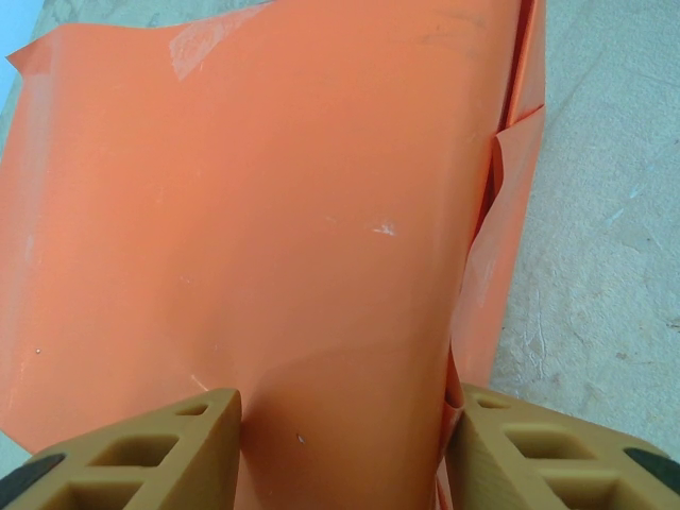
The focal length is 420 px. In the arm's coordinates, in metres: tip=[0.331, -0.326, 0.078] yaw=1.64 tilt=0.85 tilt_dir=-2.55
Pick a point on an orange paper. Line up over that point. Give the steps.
Orange paper: pixel (267, 213)
Spot straight below the gripper: (339, 403)
Offset right in the image ≈ -0.011 m
Offset up in the image ≈ 0.043 m
Image right, in the arm's axes = (cos(yaw), sin(yaw)) = (cos(1.64), sin(1.64)) = (-0.069, 0.998)
Image up, in the arm's axes = (-sin(yaw), cos(yaw)) = (-0.998, -0.069)
Move = offset right × image right + offset up × image up = -0.011 × (-0.069, 0.998) + 0.043 × (-0.998, -0.069) = (-0.042, -0.014) m
Target = tip + move = (0.331, -0.326) + (-0.042, -0.014) = (0.289, -0.340) m
Length of the move = √((-0.042)² + (-0.014)²) = 0.044 m
Lined up before moving (within 0.02 m)? 0.044 ≥ 0.02, so no
